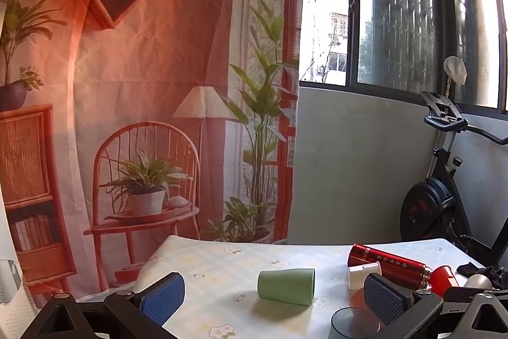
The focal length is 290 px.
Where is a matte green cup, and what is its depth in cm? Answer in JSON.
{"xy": [286, 286], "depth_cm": 50.4}
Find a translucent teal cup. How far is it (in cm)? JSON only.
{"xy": [349, 332], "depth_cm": 33.5}
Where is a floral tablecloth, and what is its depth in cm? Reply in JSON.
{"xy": [210, 256], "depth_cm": 68.5}
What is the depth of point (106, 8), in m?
0.618
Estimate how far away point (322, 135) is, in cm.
158.0
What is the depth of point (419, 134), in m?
1.623
